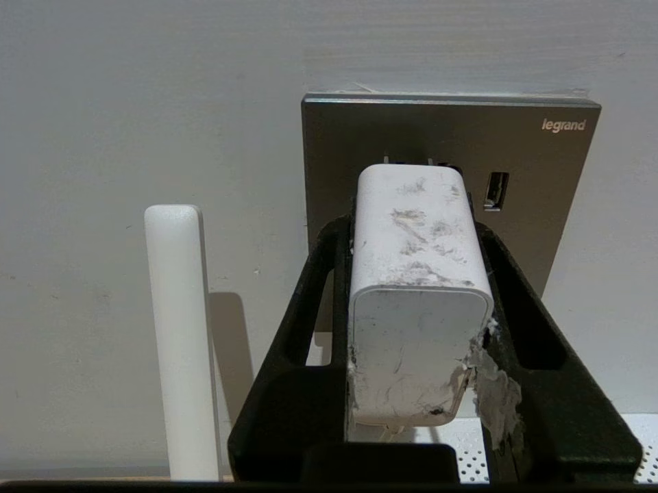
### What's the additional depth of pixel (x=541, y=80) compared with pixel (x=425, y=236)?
about 0.8 in

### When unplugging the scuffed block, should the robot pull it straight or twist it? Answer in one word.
Straight

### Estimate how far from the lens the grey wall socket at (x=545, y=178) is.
about 5.2 in

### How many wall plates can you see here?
Just one

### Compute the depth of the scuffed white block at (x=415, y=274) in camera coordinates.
about 3.8 in

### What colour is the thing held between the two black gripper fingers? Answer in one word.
White

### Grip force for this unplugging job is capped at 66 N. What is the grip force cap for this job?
66 N

